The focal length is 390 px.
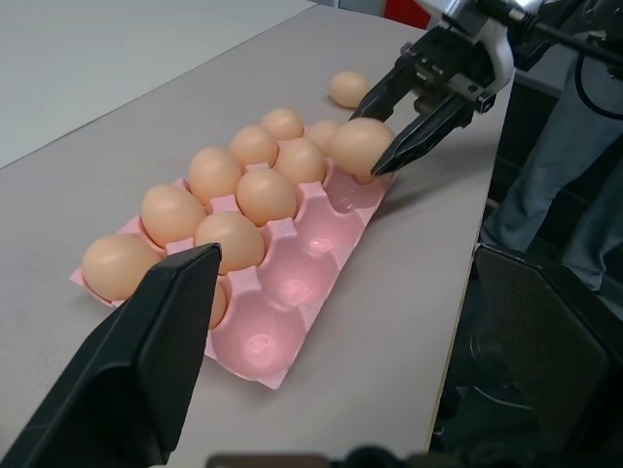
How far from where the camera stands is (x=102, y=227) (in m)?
0.27

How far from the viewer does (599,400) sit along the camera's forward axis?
0.06 m

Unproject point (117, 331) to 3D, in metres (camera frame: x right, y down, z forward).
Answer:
(-0.032, 0.016, 0.064)

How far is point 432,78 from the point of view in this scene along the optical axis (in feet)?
0.89

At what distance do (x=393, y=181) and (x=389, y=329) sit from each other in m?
0.15

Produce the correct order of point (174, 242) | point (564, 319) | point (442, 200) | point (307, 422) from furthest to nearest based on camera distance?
point (442, 200)
point (174, 242)
point (307, 422)
point (564, 319)

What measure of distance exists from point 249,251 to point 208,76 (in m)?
0.30

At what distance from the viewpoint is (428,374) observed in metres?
0.21

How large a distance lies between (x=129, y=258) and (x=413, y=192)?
224 millimetres

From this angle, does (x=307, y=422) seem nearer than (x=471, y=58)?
Yes

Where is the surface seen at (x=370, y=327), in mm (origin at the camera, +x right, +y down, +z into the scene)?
(36, 55, 233)

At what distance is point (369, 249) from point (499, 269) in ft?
0.62

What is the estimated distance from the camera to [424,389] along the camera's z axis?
20.8 cm

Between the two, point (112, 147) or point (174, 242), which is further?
point (112, 147)

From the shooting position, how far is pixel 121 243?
0.699ft

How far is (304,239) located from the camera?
25.9 centimetres

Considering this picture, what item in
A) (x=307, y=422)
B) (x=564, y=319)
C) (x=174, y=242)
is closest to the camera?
(x=564, y=319)

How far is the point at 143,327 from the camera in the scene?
2.50 inches

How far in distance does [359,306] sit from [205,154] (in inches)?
5.86

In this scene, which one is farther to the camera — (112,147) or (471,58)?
(112,147)

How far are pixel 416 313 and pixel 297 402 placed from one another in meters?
0.09

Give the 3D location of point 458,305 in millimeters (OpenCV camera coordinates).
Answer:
(96, 46, 249)

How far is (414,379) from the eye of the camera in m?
0.21
